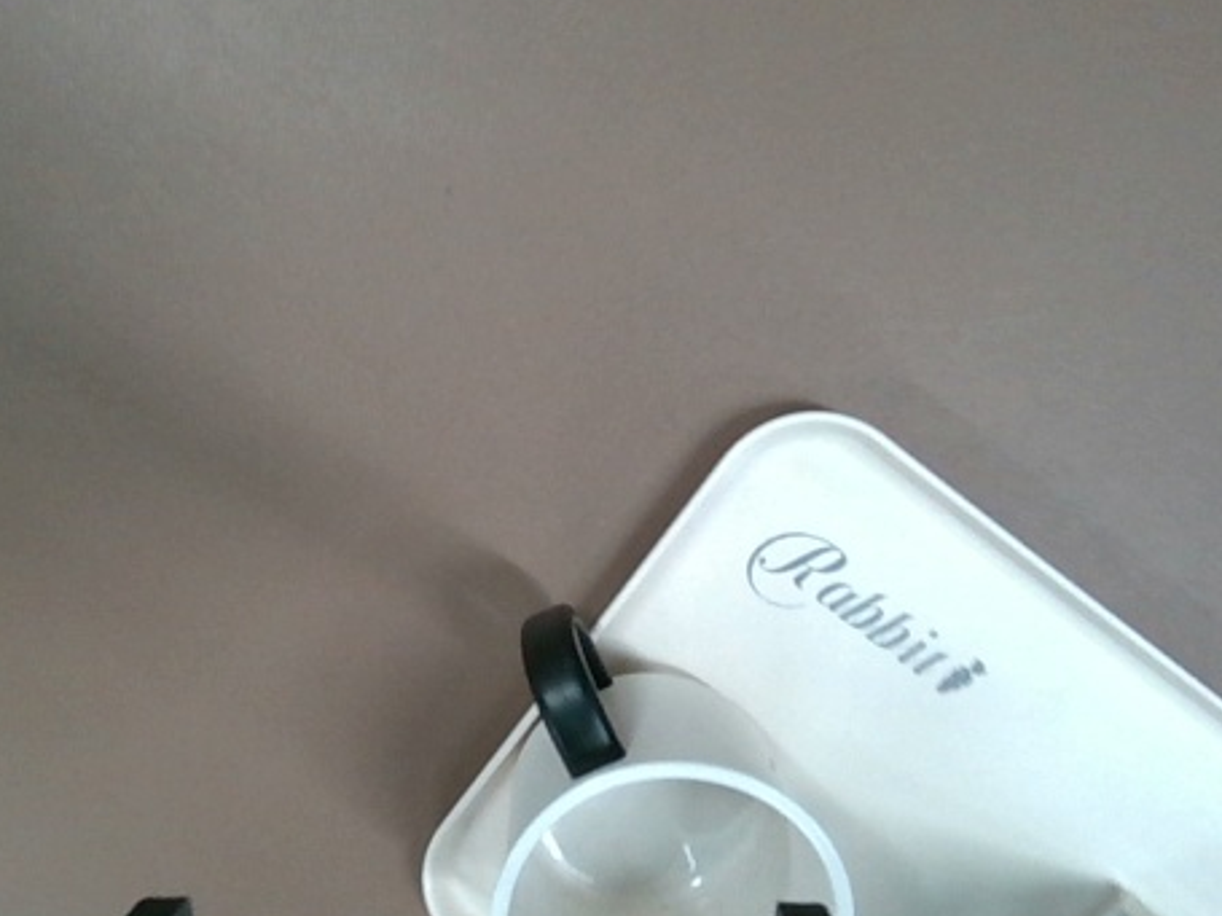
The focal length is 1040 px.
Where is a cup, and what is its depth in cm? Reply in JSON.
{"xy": [662, 842], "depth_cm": 35.5}
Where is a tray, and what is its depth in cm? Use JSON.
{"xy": [1008, 761], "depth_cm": 35.3}
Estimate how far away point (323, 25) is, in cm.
30.3
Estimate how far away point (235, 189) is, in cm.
31.3
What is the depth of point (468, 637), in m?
0.34
